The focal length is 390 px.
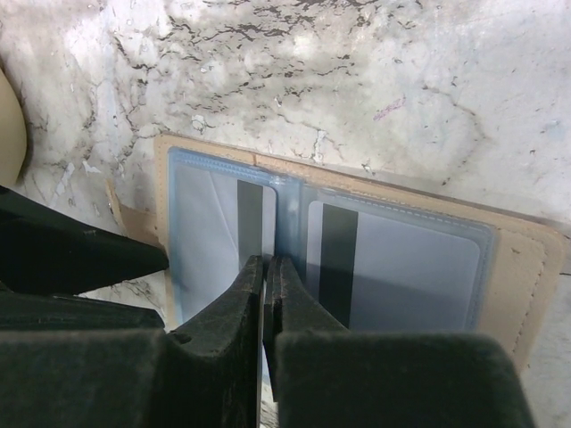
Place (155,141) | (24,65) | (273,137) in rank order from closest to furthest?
(273,137) < (155,141) < (24,65)

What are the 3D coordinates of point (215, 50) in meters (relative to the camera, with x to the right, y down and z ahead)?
(-0.027, -0.062, 0.148)

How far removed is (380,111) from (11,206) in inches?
6.20

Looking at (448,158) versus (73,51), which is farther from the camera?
(73,51)

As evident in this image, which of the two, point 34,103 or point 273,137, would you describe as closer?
point 273,137

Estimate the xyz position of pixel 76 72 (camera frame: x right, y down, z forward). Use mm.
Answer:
(-111, -75, 206)

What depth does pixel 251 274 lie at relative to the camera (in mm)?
120

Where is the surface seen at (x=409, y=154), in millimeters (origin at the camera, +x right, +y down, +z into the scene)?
(37, -18, 115)

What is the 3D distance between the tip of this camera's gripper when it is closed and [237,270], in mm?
23

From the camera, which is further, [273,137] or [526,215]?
[273,137]

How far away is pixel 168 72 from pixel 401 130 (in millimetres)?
104

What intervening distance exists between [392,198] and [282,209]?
1.69 inches

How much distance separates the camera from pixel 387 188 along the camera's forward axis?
0.12m

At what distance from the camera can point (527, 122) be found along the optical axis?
9.6 cm

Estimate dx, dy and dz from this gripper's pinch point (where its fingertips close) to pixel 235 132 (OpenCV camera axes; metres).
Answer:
(-0.014, -0.051, 0.003)

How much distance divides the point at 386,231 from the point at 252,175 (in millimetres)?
57

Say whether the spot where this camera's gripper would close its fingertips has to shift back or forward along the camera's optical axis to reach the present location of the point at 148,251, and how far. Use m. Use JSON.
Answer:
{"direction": "forward", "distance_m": 0.040}

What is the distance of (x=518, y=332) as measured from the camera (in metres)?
0.11

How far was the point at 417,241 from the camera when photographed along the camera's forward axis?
119 mm

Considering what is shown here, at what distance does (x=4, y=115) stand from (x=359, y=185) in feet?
0.76

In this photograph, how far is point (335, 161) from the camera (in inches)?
5.13

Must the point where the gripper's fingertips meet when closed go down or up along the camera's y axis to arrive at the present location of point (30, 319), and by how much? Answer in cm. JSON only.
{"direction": "down", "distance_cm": 1.8}

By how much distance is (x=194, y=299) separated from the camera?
0.19 m

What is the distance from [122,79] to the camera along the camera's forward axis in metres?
0.18

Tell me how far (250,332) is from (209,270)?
10.5cm

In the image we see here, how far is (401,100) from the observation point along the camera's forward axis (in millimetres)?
113

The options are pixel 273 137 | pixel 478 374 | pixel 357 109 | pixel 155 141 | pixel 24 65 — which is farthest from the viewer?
pixel 24 65
